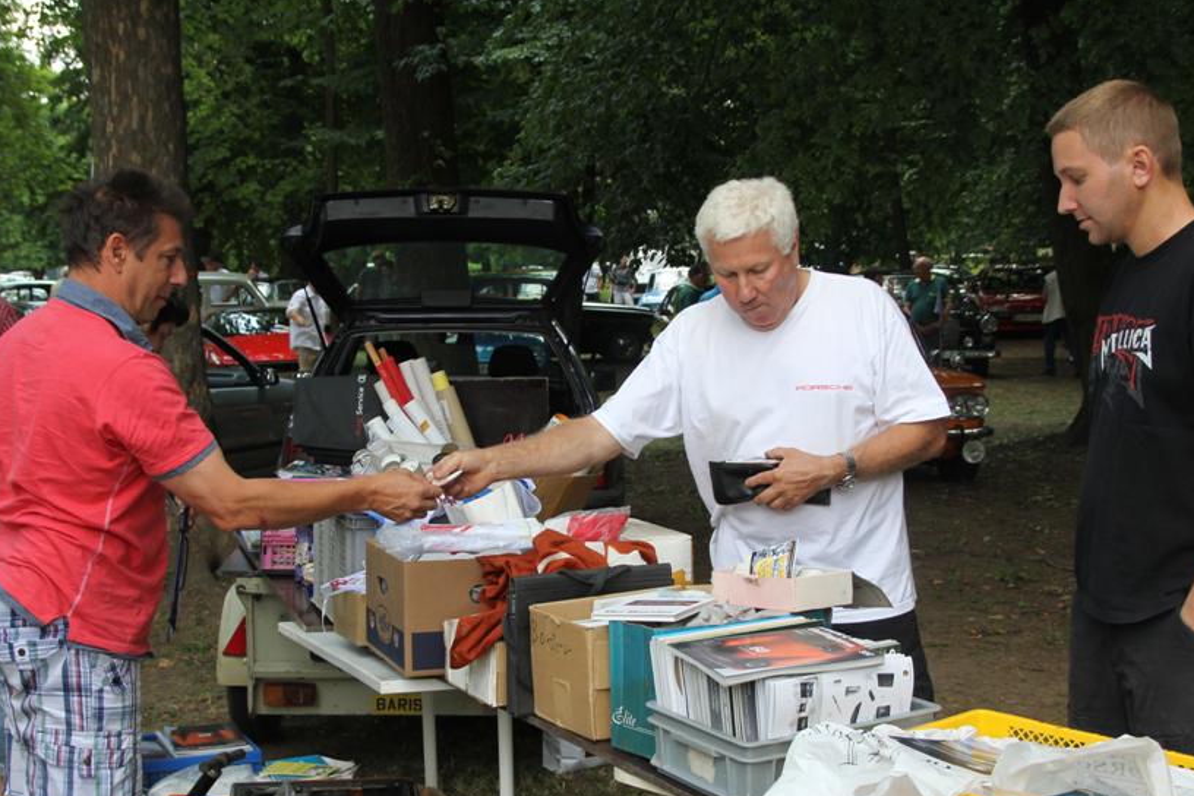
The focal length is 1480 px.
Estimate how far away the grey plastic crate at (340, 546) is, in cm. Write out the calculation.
Edges: (345, 515), (345, 576)
True size ≈ 20.3 cm
Size in pixels = 576 - 515 = 61 px
Distance = focal length · true size / size in pixels = 1480 · 20.3 / 61 = 492.5 cm
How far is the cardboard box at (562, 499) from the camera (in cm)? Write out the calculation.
Edges: (535, 490), (598, 482)
True size ≈ 22.3 cm
Size in pixels = √((598 - 535)² + (490 - 482)²) = 64 px
Distance = focal length · true size / size in pixels = 1480 · 22.3 / 64 = 515.7 cm
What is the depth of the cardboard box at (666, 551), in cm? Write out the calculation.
Edges: (608, 552), (694, 576)
True size ≈ 25.9 cm
Size in pixels = √((694 - 608)² + (576 - 552)²) = 89 px
Distance = focal length · true size / size in pixels = 1480 · 25.9 / 89 = 430.7 cm
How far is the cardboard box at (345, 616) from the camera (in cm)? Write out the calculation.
Edges: (354, 591), (354, 646)
True size ≈ 16.6 cm
Size in pixels = 646 - 591 = 55 px
Distance = focal length · true size / size in pixels = 1480 · 16.6 / 55 = 446.7 cm
